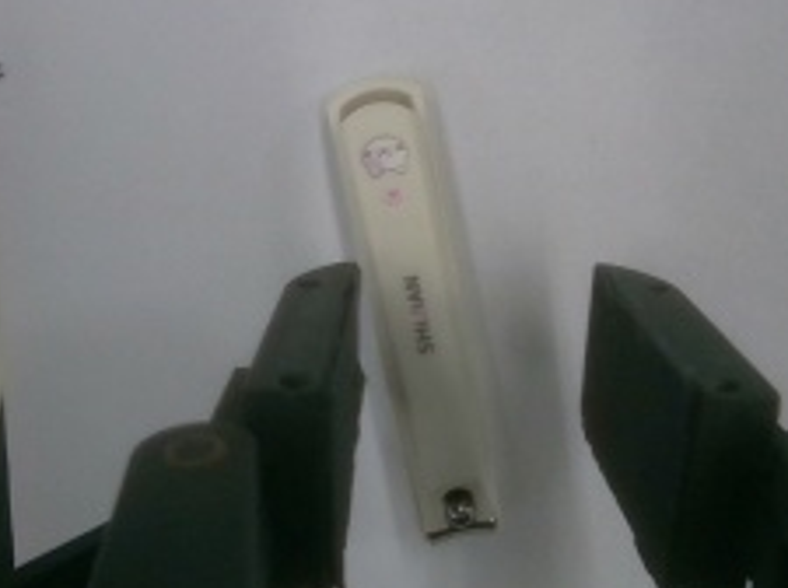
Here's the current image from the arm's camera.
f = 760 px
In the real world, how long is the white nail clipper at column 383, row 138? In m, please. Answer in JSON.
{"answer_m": 0.071}
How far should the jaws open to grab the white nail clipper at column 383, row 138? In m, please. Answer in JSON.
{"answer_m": 0.016}
